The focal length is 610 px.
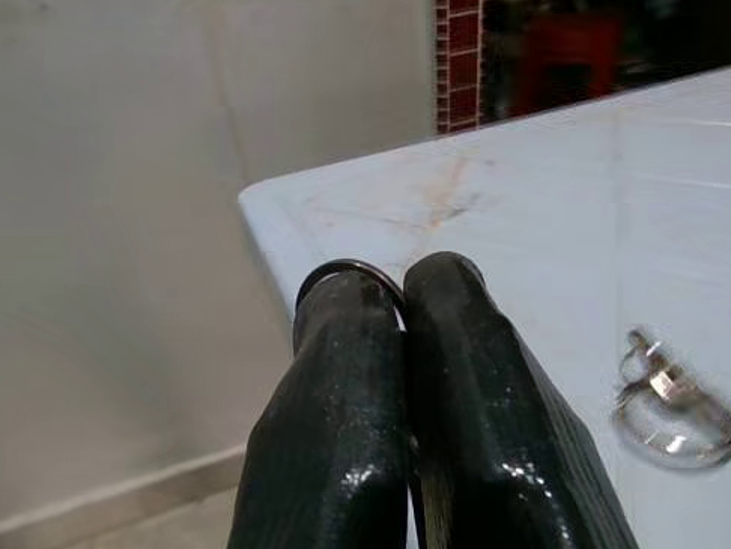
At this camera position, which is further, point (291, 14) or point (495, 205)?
point (291, 14)

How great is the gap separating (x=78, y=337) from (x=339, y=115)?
0.482 meters

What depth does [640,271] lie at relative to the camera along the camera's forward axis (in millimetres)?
299

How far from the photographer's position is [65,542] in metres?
0.958

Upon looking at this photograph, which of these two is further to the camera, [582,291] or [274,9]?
[274,9]

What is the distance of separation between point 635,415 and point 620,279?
91mm

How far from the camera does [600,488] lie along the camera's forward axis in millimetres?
63

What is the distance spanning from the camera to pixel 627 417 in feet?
0.730

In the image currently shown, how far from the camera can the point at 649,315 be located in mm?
269

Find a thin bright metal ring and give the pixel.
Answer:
(345, 266)

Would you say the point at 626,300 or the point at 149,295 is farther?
the point at 149,295

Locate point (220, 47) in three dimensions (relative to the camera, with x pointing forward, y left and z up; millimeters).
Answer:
(757, 187, 292)

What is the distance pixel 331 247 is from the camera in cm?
34.7

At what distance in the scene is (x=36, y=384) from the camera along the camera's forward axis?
0.839 m

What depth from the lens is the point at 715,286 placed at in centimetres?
28.2

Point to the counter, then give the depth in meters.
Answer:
[722, 215], 0.336 meters

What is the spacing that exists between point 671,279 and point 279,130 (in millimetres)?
628

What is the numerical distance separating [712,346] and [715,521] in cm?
8.4

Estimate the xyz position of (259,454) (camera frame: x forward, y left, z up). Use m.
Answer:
(0.063, 0.011, -0.019)
